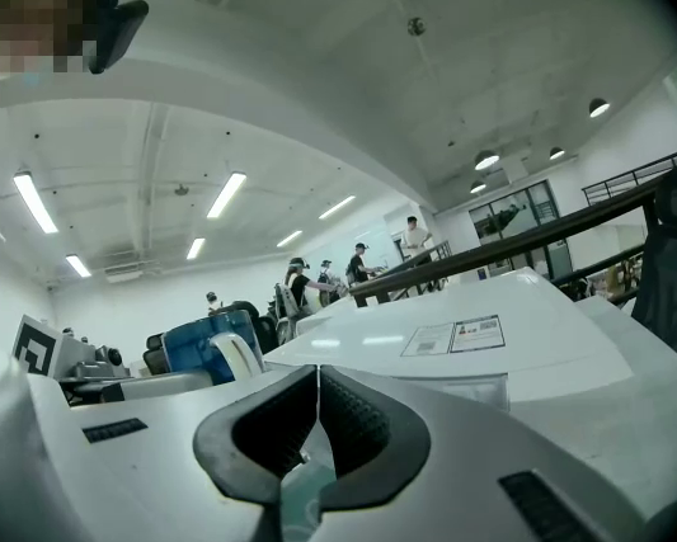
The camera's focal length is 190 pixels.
How far into the scene is the surface at (329, 178), counting from the camera?
=> 452 cm
the depth at the surface at (245, 415)?
=> 5 cm
which one is more distant the surface at (464, 111) or the surface at (227, 279)
=> The surface at (227, 279)
How do the surface at (217, 203) and the surface at (414, 196) compare, which is closer to the camera?
=> The surface at (217, 203)
